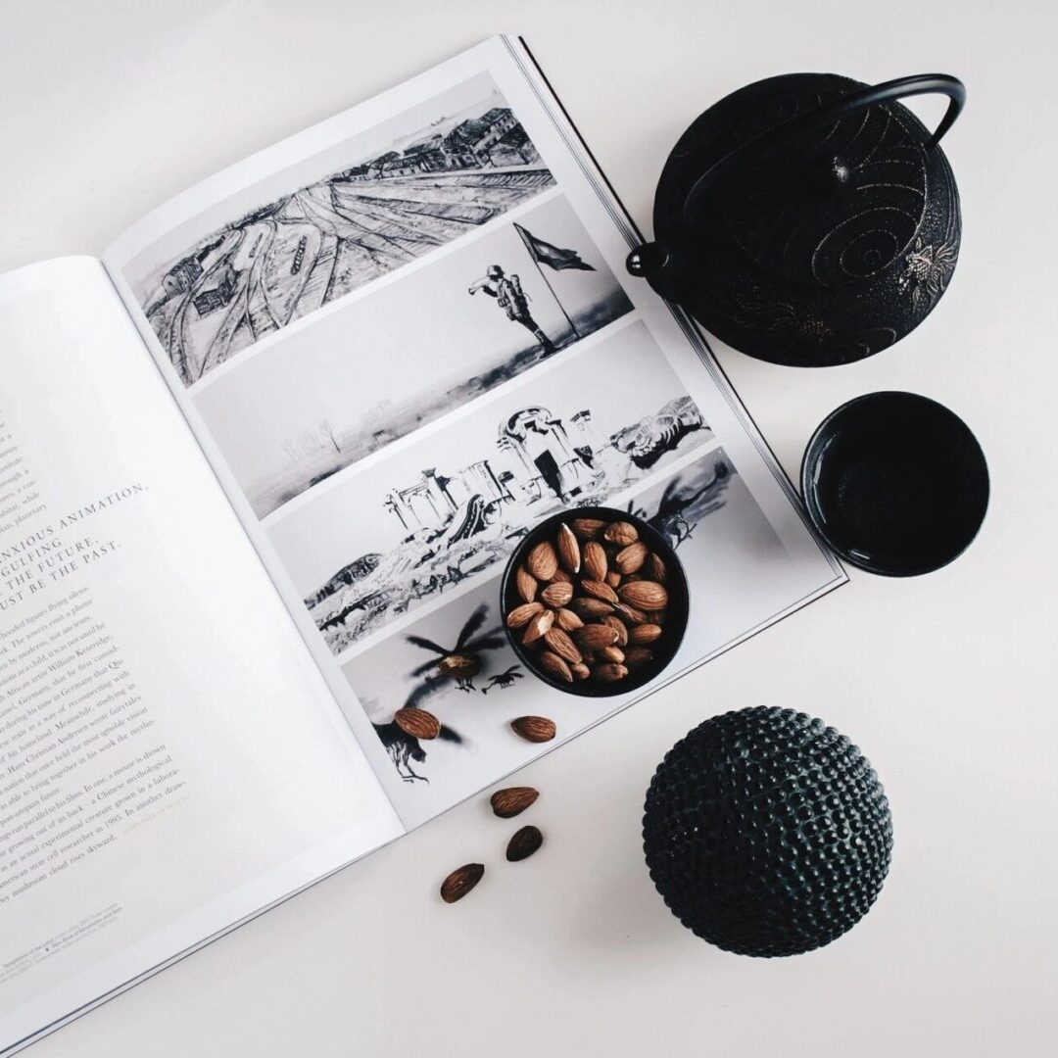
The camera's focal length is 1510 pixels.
Give me the width of the black cast iron teapot, please.
1) 80 mm
2) 253 mm
3) 143 mm
3)

how long is the magazine page at (x=448, y=404)
1) 290 mm
2) 423 mm
1)

Wider than 50 mm? I mean the black textured sphere vase.
1) Yes
2) No
1)

Before I do anything, I need to know how wide the magazine page at (x=448, y=404) is.
1) 123 mm
2) 572 mm
3) 205 mm
4) 343 mm
3)

